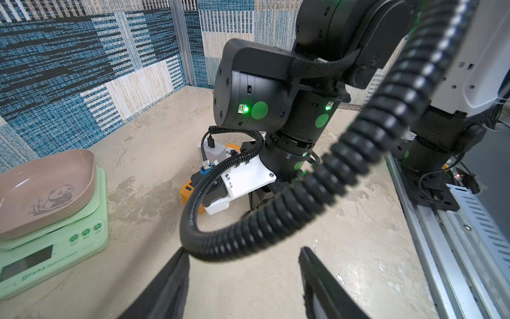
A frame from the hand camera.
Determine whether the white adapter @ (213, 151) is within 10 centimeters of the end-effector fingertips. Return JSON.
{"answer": false}

